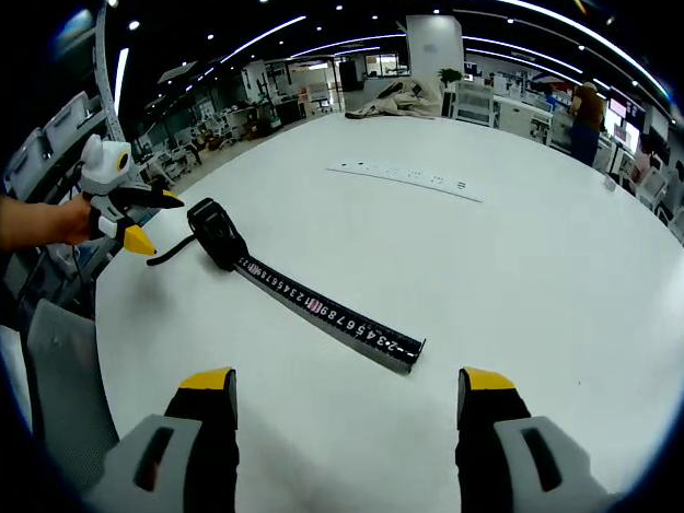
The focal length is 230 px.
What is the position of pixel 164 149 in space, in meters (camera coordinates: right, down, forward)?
(-4.049, -2.472, 3.698)

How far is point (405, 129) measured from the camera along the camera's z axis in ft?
2.00

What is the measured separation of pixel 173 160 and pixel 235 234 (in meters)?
4.84

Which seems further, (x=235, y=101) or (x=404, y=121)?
(x=235, y=101)

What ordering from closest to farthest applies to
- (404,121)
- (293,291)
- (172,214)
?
(293,291) → (172,214) → (404,121)

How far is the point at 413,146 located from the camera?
494mm

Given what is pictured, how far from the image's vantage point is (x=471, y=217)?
28.2 cm

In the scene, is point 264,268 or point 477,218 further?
point 477,218

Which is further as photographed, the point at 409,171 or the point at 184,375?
the point at 409,171

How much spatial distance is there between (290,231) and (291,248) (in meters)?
0.04

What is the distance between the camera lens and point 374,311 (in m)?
0.21

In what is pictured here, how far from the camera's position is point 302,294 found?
220 millimetres

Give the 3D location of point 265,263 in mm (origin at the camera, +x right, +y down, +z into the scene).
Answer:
(-95, 8, 277)

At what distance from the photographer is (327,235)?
29.4 cm

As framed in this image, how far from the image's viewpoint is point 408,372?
0.16 metres

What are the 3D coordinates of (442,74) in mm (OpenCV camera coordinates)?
(1450, -2710, 2393)

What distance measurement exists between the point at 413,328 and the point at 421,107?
89.0cm

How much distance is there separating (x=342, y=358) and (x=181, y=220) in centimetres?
47.6

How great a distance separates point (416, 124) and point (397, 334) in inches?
28.62

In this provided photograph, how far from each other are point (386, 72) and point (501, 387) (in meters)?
6.53

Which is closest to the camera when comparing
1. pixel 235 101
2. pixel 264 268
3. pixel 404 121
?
pixel 264 268

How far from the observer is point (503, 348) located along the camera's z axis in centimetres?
15.6

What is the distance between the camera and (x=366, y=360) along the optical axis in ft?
0.58
